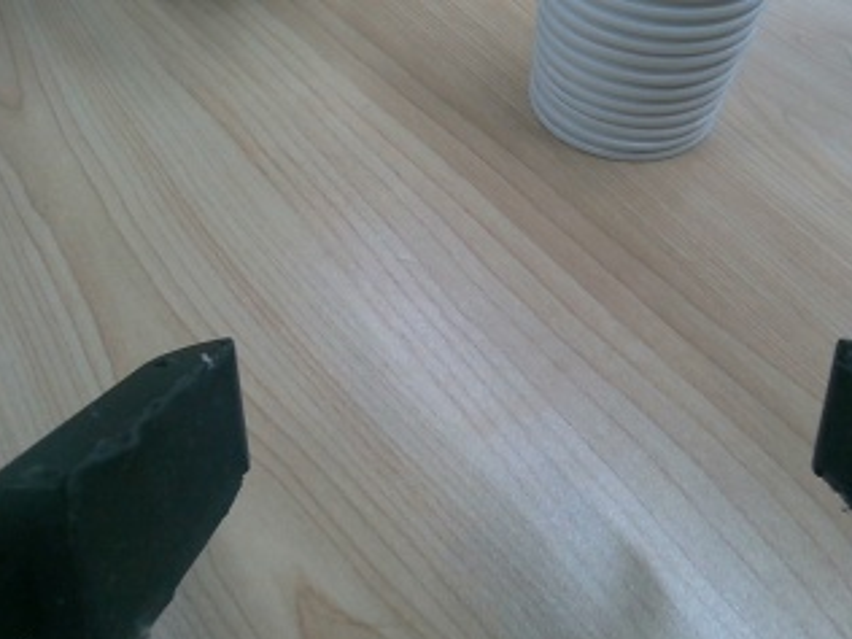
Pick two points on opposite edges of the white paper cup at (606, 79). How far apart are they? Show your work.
Physical size ≈ 6.6 cm
Endpoints: (532, 79), (729, 79)
Size in pixels = 729 - 532 = 197 px
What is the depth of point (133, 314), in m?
0.170
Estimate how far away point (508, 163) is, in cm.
20.7
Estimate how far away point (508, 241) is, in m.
0.188
